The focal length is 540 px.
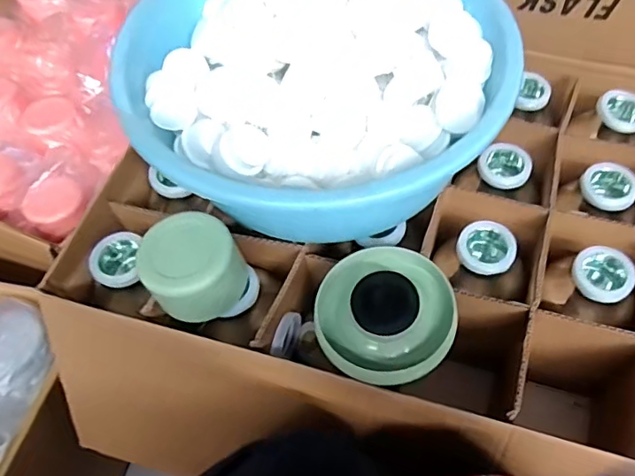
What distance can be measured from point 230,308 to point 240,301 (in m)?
0.011

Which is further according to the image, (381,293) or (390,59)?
(390,59)

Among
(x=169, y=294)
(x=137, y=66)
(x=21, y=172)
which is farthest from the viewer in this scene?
(x=21, y=172)

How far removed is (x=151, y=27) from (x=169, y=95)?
79mm

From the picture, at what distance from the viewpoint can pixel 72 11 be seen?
0.968 m

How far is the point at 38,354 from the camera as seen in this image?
2.016 feet

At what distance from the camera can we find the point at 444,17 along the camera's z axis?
526mm

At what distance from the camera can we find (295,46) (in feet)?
1.813

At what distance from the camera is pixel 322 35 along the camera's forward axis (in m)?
0.557

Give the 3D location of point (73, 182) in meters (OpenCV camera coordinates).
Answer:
(-0.320, -0.072, 0.757)

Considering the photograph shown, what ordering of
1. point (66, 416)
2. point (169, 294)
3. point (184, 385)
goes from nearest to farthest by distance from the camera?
point (169, 294) → point (66, 416) → point (184, 385)

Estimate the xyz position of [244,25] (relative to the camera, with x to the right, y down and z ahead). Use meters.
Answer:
(-0.069, -0.209, 0.551)

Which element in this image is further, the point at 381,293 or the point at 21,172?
the point at 21,172

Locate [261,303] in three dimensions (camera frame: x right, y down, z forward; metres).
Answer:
(-0.050, 0.061, 0.510)

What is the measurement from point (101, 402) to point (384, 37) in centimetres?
50.1

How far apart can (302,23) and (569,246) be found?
0.352m

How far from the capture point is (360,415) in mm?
463

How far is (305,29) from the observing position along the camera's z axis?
1.826ft

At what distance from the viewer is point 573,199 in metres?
0.580

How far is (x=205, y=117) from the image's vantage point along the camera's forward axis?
512 mm

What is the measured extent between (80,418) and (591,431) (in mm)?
563

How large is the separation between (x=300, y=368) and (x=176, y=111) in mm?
255

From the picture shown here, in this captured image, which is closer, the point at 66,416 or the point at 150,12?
the point at 150,12
